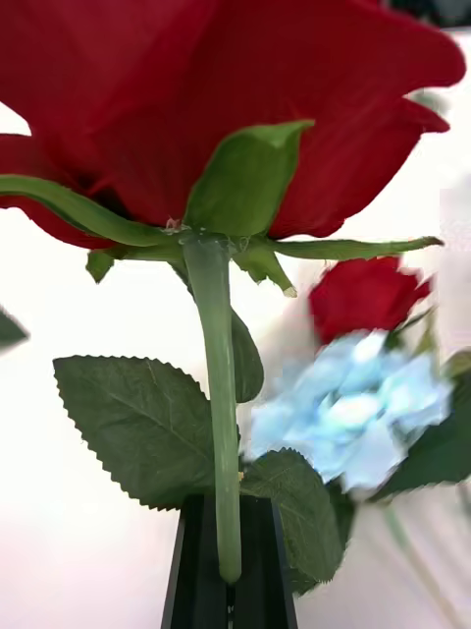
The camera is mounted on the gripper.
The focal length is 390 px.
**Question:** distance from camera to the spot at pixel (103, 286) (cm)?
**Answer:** Roughly 27.4 cm.

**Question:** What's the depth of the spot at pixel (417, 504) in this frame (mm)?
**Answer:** Roughly 300 mm.

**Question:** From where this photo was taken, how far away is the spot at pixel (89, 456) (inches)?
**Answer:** Roughly 9.4 in.

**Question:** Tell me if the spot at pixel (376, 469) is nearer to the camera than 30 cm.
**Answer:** Yes.

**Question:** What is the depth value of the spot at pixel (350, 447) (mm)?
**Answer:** Roughly 211 mm.

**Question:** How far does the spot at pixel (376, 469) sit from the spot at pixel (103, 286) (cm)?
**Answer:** Roughly 20.9 cm.

